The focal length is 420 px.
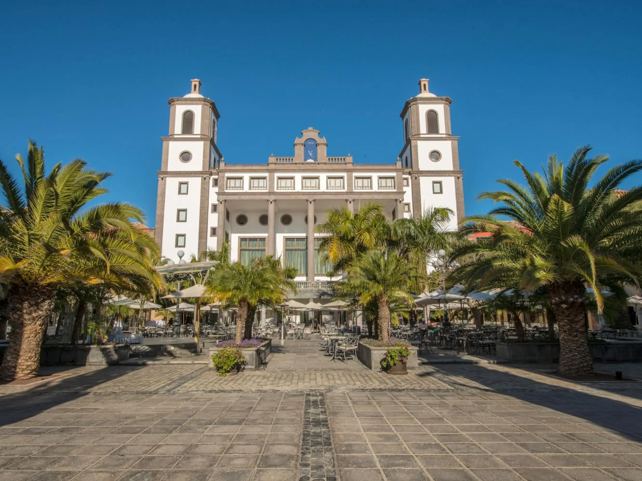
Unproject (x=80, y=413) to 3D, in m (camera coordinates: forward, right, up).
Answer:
(6.31, -3.62, -2.60)

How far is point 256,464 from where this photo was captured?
13.8 feet

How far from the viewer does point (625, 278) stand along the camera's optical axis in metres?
11.1

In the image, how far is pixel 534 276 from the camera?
9.26m

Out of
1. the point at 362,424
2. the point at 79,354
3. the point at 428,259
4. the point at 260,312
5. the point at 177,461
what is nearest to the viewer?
the point at 177,461

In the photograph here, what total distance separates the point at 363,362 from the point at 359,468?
8.95m

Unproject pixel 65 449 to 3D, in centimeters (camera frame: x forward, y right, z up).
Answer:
(457, -279, -229)

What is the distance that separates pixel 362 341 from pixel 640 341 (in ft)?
29.7

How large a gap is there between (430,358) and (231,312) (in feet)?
76.4

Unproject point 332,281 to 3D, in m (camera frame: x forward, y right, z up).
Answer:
(24.46, 0.64, -2.37)

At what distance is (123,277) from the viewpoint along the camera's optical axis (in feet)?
35.9

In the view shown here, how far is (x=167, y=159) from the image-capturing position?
40198 mm

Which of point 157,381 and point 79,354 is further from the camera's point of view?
point 79,354

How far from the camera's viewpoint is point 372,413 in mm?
6407

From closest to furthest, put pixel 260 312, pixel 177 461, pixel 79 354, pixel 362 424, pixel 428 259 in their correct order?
1. pixel 177 461
2. pixel 362 424
3. pixel 79 354
4. pixel 428 259
5. pixel 260 312

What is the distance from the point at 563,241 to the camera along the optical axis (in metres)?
9.82

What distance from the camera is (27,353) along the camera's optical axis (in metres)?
9.34

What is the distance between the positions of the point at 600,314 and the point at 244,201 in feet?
109

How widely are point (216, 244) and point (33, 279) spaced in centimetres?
2885

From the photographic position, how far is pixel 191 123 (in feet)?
136

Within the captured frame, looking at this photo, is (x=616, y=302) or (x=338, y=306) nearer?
(x=616, y=302)

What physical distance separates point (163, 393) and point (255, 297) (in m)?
5.07

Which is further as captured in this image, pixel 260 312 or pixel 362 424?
pixel 260 312
